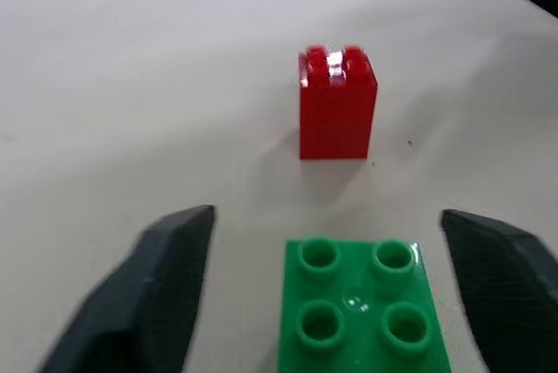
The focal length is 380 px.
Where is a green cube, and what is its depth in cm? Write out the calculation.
Location: (362, 336)
Edges: (280, 332), (442, 332)
Size in pixels = 442 - 280 = 162 px
True size ≈ 3.4 cm
Distance = focal length * true size / size in pixels = 380 * 3.4 / 162 = 8.0 cm
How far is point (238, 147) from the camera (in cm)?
18.3
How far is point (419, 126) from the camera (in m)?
0.19
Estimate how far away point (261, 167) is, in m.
0.17
